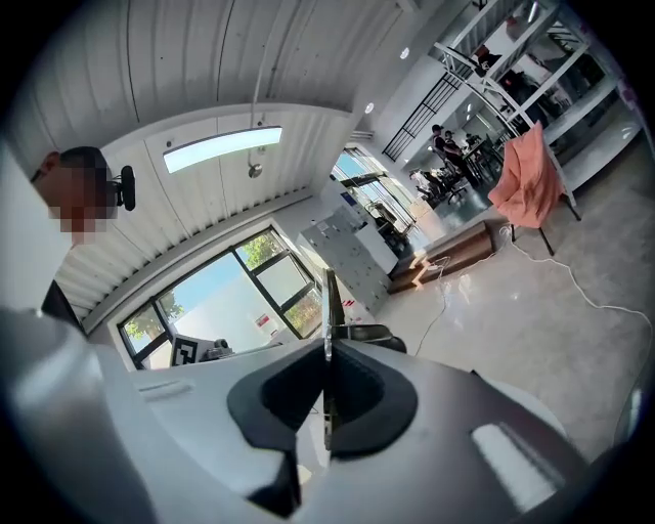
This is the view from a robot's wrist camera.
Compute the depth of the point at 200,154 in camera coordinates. 0.925 meters
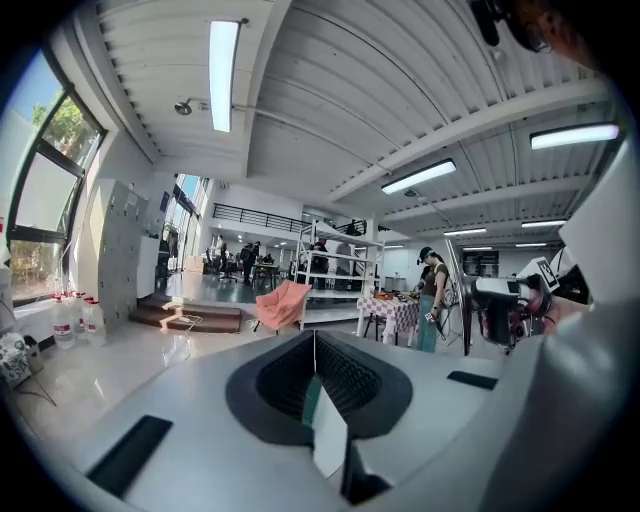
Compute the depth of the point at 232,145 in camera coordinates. 1.856 meters
